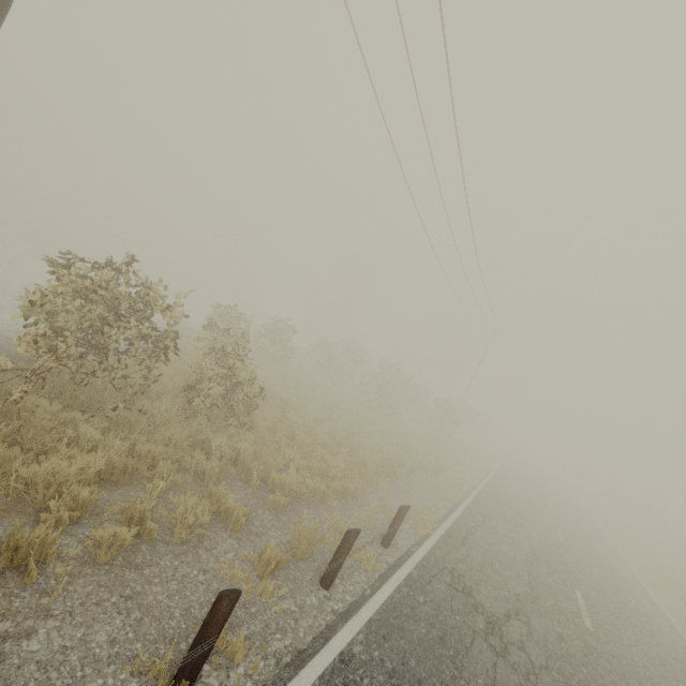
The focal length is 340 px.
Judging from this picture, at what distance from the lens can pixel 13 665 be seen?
2.80 metres

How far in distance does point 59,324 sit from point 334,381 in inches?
843

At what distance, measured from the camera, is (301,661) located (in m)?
3.92

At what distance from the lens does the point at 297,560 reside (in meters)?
5.68

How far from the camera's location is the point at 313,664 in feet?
12.9

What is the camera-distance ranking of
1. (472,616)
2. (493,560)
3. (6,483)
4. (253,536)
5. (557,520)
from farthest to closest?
(557,520) → (493,560) → (472,616) → (253,536) → (6,483)

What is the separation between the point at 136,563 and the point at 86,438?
269 cm

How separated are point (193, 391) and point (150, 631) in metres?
6.46

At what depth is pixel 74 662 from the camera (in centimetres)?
301

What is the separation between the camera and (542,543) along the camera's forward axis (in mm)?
12656

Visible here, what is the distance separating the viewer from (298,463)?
9148 millimetres

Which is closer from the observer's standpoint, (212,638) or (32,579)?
(212,638)

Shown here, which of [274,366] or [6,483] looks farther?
[274,366]

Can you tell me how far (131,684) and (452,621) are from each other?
494 cm

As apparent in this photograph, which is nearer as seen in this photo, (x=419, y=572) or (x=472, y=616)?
(x=472, y=616)

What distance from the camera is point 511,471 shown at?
2855 centimetres

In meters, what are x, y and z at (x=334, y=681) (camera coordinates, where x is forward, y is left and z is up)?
(3.84, 0.09, -3.79)

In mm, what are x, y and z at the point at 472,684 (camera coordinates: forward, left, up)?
(4688, -1765, -4666)

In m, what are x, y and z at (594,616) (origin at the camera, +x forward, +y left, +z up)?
(8.73, -6.40, -6.97)

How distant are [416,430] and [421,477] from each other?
930 centimetres

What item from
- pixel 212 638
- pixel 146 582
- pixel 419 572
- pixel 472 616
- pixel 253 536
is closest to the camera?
pixel 212 638
